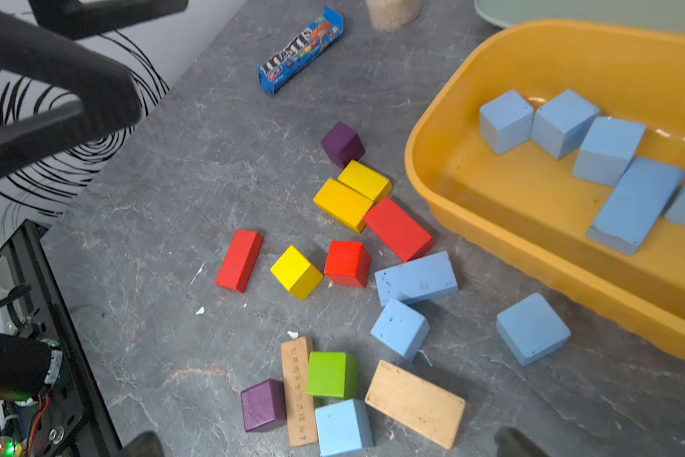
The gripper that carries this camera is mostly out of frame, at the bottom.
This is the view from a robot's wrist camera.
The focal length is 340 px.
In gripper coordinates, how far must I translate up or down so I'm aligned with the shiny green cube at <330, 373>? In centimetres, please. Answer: down 10 cm
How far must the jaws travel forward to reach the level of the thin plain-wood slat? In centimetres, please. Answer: 13 cm
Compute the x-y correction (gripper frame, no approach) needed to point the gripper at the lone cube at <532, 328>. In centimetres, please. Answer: right 13 cm, down 5 cm
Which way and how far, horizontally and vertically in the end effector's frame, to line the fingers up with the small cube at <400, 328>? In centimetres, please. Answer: right 5 cm, down 7 cm
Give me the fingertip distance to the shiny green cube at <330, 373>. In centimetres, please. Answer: 16 cm
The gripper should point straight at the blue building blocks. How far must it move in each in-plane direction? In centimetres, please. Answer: right 17 cm, up 5 cm
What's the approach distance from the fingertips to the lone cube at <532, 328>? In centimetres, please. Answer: 11 cm
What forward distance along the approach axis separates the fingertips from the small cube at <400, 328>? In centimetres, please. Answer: 13 cm
